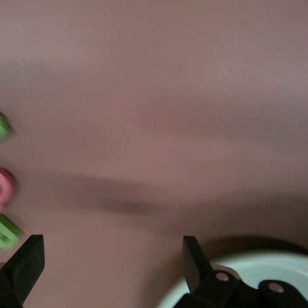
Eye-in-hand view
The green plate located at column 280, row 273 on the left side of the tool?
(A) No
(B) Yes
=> (A) No
